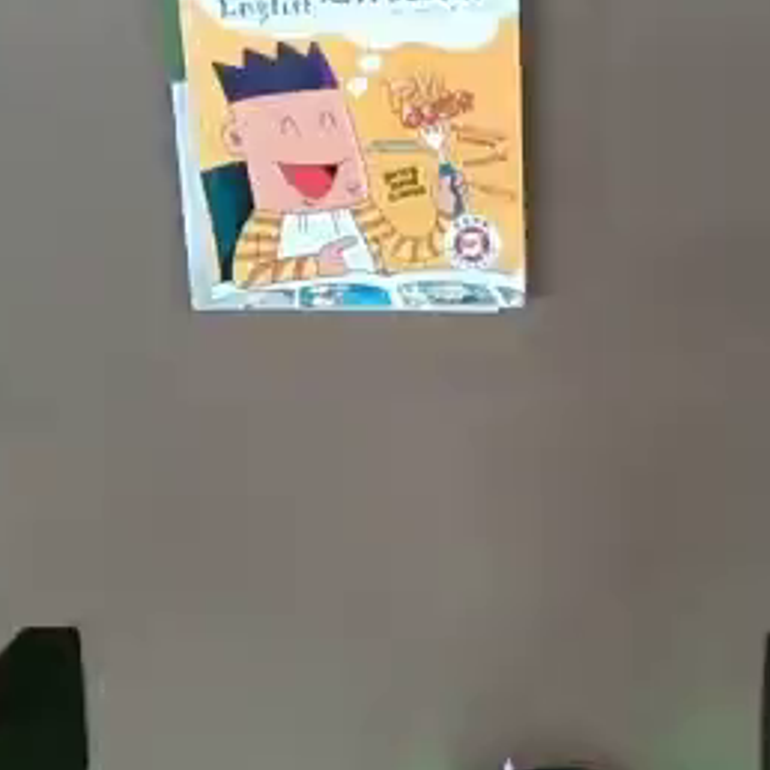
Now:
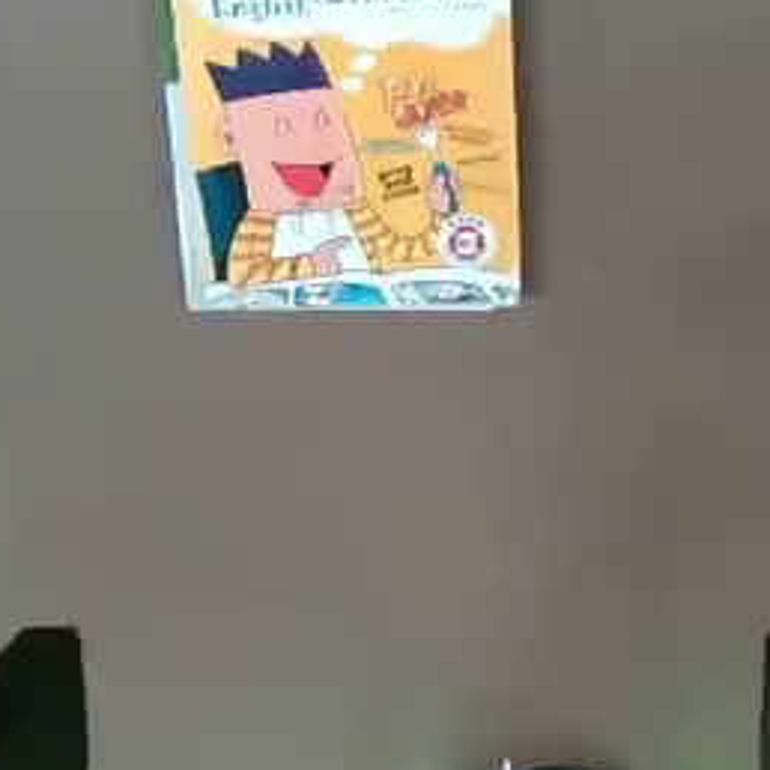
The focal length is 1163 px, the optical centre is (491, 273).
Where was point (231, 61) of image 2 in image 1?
[237, 61]
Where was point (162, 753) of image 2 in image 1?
[164, 753]
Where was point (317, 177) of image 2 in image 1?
[323, 178]
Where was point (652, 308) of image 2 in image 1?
[656, 310]
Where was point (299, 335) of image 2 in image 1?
[304, 336]
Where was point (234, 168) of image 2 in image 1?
[239, 168]
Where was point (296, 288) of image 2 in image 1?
[302, 288]
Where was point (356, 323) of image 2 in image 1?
[361, 324]
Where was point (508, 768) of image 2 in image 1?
[510, 769]
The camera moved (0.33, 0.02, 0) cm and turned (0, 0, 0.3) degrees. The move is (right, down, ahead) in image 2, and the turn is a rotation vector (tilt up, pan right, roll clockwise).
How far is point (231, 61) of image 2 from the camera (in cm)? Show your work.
Match in image 1: (237, 61)
Lens distortion: small
Without the rotation = (237, 61) rotated by (0, 0, -0.3) degrees = (236, 62)
Parallax in x = 236 - 231 = 5 px, too small to triangulate
Depth by eye: about 60.3 cm
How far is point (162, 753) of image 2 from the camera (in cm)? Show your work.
Match in image 1: (164, 753)
Lens distortion: small
Without the rotation = (164, 753) rotated by (0, 0, -0.3) degrees = (167, 755)
Parallax in x = 167 - 162 = 5 px, too small to triangulate
Depth by eye: about 75.6 cm
